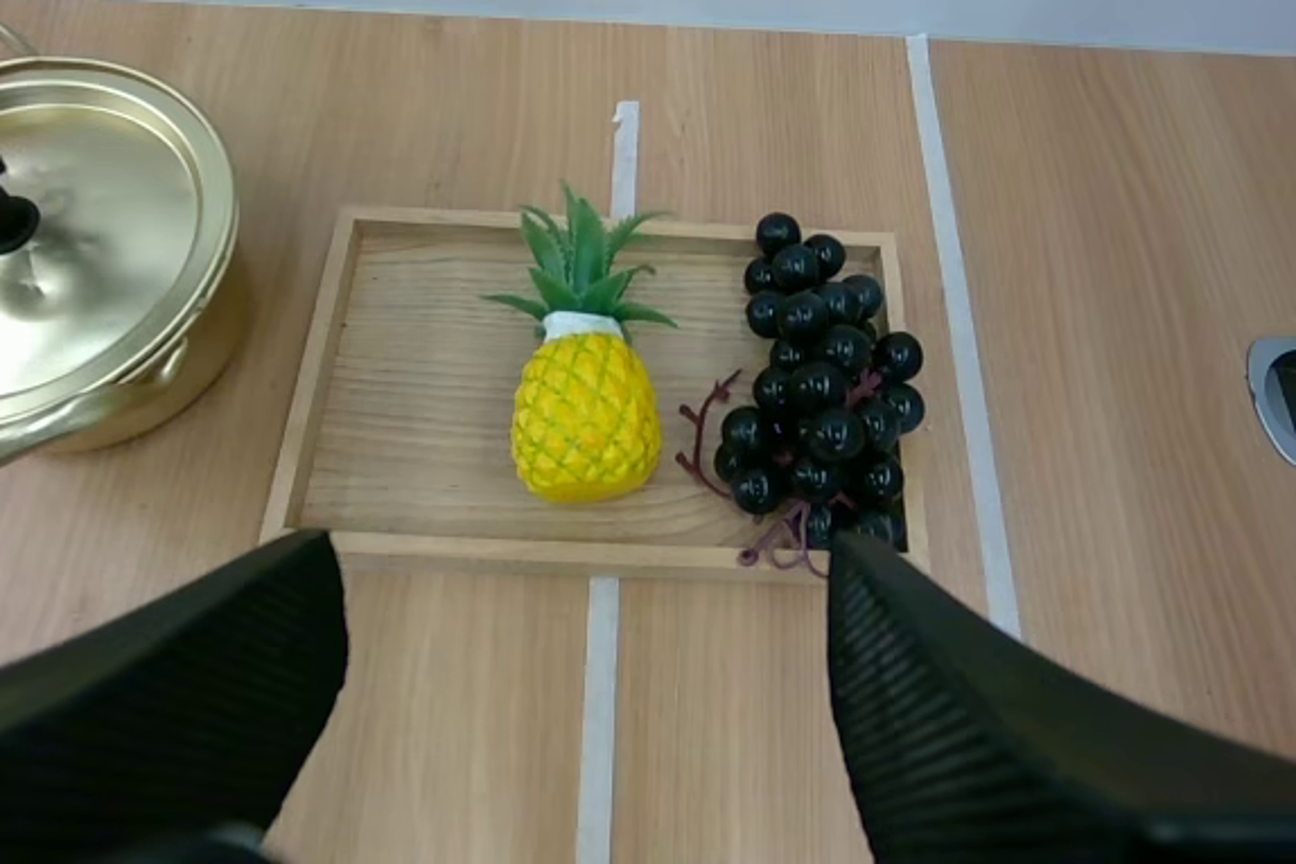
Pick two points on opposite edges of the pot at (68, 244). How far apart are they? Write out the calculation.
Real size: about 16.4 cm
Edge pixels: (102, 62), (102, 447)
Size in pixels = 447 - 62 = 385 px
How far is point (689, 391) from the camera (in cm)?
39.0
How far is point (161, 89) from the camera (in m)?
0.36
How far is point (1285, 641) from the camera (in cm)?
36.2
